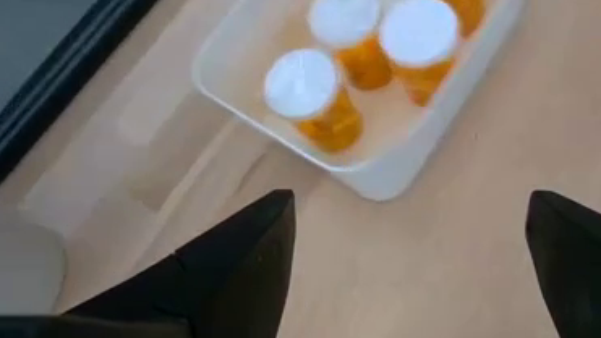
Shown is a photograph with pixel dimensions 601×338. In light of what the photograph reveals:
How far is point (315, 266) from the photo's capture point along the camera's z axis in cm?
34.4

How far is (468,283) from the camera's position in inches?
12.00

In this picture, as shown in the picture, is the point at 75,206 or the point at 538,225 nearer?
the point at 538,225

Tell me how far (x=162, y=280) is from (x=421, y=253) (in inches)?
10.57

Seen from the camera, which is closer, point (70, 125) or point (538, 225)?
point (538, 225)

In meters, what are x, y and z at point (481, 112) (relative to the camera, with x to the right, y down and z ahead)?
(0.121, -0.038, 0.337)

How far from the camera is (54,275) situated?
1.319 ft

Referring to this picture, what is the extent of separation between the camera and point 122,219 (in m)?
0.412

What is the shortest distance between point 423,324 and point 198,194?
0.608 ft

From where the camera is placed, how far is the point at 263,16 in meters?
0.350

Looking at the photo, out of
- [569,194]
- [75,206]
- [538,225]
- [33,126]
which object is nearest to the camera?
[538,225]

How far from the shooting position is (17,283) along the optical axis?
1.204 ft

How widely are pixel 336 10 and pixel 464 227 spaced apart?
6.11 inches

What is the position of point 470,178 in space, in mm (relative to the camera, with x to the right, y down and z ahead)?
(108, 6, 325)

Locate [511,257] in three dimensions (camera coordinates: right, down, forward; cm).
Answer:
(12.4, 5.3, 30.0)

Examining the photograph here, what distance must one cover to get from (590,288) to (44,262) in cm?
39.1

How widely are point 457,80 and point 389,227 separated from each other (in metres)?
0.102

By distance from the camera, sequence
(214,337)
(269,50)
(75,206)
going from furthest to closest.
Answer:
1. (75,206)
2. (269,50)
3. (214,337)

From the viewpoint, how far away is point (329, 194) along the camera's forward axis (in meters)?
0.357

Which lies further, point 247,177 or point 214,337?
point 247,177

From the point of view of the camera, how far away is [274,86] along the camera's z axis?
31.4cm

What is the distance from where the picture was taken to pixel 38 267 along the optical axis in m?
0.389

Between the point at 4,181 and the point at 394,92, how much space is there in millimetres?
337
